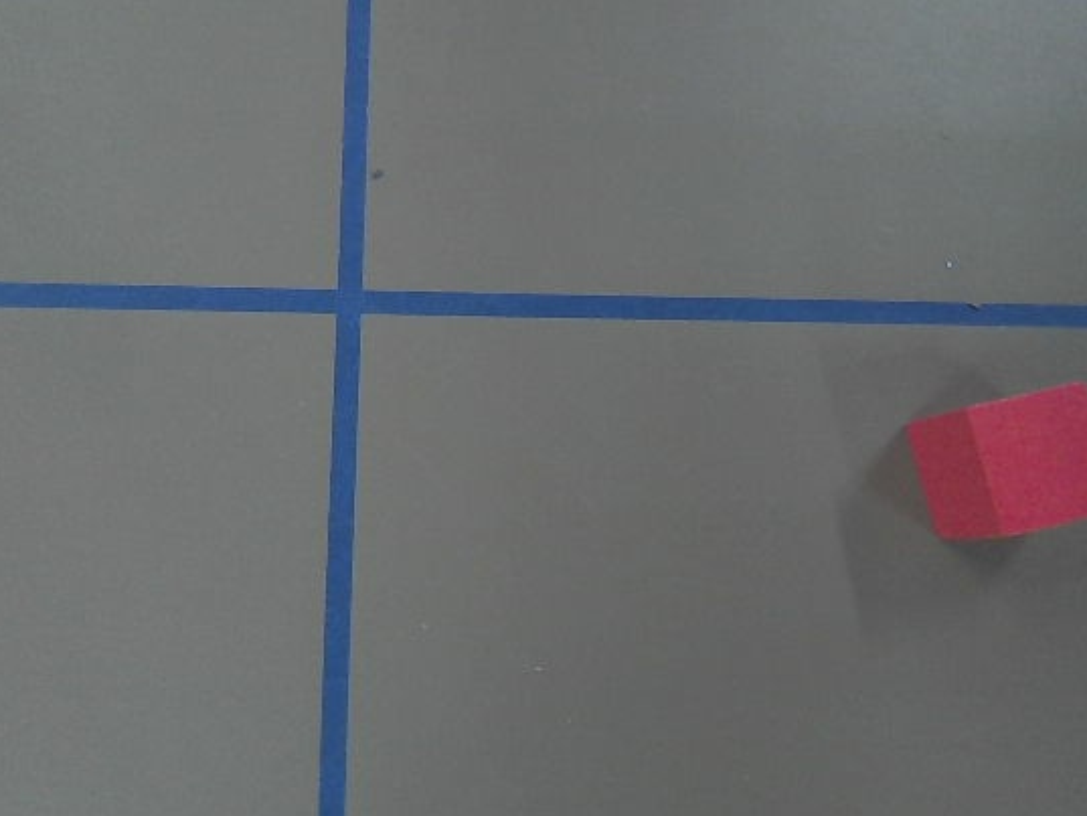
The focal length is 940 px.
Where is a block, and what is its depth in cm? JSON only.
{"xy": [1013, 466], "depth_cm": 34.6}
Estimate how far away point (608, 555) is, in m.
0.382
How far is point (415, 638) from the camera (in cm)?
37.2
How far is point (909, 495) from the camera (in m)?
0.394
